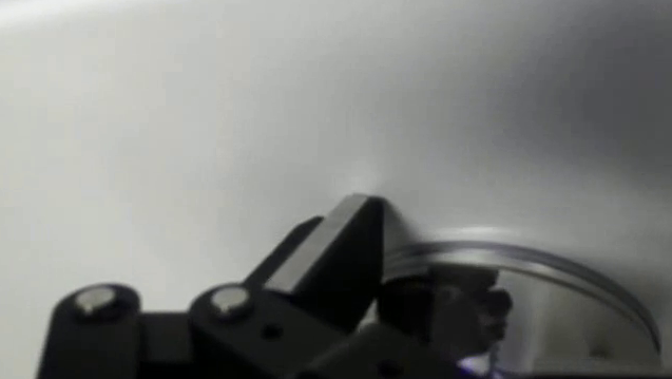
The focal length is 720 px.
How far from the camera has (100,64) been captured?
0.13 meters

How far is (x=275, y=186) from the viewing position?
0.15 meters

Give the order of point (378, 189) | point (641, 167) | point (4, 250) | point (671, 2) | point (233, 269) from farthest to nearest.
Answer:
1. point (4, 250)
2. point (233, 269)
3. point (378, 189)
4. point (641, 167)
5. point (671, 2)

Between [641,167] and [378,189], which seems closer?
[641,167]

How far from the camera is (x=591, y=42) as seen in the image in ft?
0.33

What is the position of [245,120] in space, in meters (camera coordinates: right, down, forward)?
(-0.016, -0.013, 0.134)

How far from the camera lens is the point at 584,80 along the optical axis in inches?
4.12

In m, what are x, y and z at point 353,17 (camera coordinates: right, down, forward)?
(0.003, -0.026, 0.108)

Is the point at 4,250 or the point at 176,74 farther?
the point at 4,250

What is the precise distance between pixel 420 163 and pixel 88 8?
0.206 ft

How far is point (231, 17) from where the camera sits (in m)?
0.12

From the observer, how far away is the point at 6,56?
13.9 cm

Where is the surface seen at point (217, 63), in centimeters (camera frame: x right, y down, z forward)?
(-2.0, -2.2, 12.4)

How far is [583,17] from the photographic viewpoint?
9.6 centimetres

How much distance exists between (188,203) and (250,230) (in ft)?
0.05

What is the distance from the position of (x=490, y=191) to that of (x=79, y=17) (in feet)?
0.26

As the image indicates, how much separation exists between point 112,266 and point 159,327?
3.48 inches

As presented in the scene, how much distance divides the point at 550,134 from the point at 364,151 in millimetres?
34

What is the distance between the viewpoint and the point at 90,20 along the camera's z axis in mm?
125

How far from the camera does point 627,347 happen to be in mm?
143

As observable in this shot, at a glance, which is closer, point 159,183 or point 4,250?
point 159,183

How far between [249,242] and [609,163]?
3.29 inches

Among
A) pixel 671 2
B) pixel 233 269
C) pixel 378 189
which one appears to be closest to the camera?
pixel 671 2
